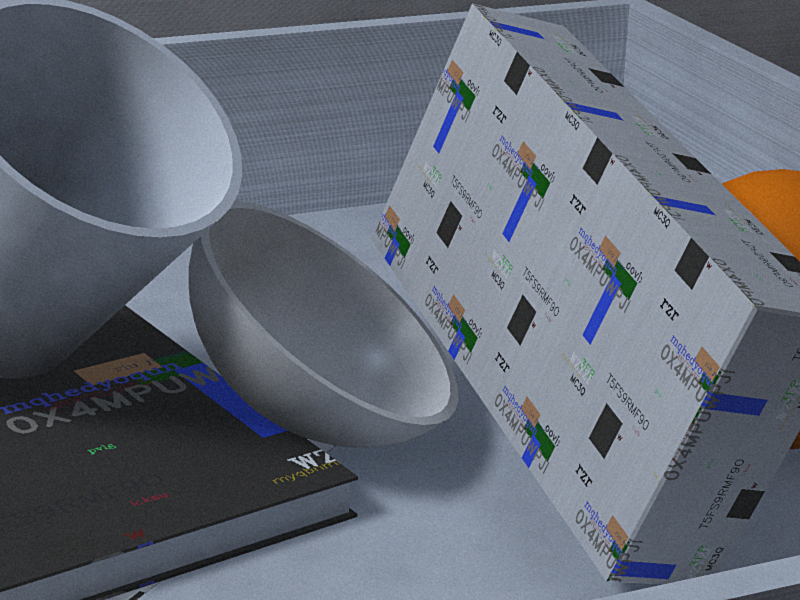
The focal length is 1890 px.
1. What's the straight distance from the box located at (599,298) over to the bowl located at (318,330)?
Just about 11.9 centimetres.
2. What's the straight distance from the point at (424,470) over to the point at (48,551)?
Just about 11.9 centimetres.
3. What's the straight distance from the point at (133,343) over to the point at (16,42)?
Just about 10.7 centimetres.
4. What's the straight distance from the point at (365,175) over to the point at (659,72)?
Just about 12.2 centimetres.
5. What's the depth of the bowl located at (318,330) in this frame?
Approximately 58.3 centimetres.
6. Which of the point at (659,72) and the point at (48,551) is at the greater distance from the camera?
The point at (659,72), by depth.
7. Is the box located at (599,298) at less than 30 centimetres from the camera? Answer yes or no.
no
